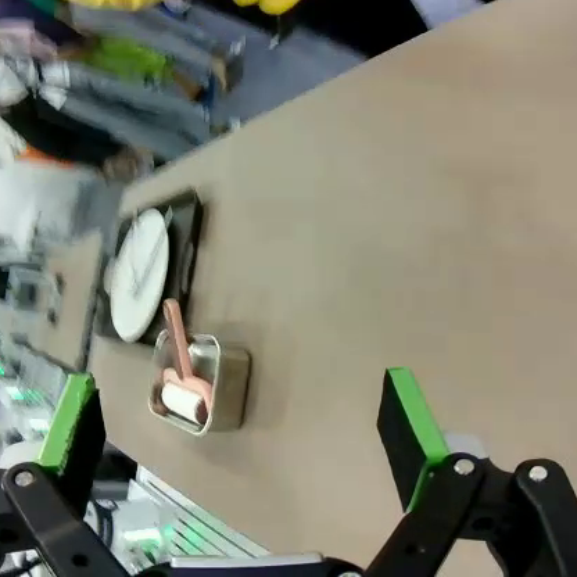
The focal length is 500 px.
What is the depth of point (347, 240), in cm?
54.9
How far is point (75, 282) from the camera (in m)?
2.240
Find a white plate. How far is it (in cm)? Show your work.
Position in the image: (142, 261)
Edges: (125, 339), (153, 209)
Span in the image = √((153 − 125)² + (339 − 209)²) = 133 px
Physical span ≈ 26.3 cm
Depth = focal length × physical span ÷ span in the image = 500 × 26.3 ÷ 133 = 98.9 cm
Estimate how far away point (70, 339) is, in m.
2.071
